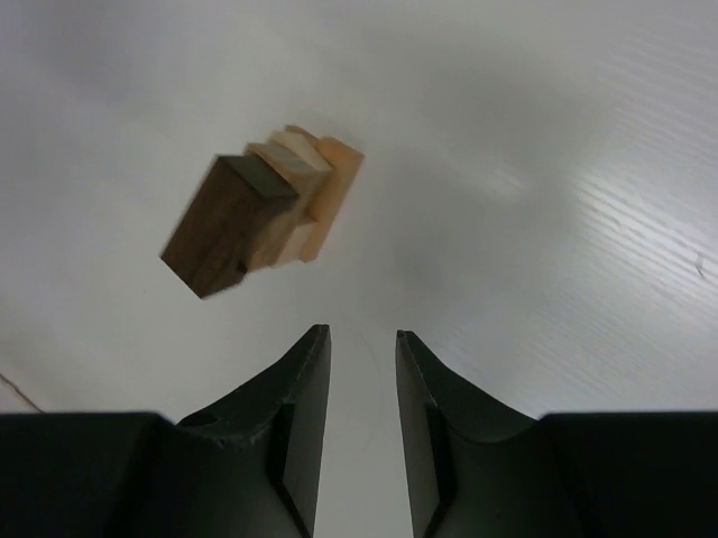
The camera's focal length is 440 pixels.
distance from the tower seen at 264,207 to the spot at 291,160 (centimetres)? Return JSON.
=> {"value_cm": 4.2}
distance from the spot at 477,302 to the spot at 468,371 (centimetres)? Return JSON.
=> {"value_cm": 4.4}
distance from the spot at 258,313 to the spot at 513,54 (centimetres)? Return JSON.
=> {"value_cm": 22.6}
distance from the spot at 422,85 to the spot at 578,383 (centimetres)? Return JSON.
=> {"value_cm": 18.7}
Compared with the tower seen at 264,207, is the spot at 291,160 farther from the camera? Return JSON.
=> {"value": true}
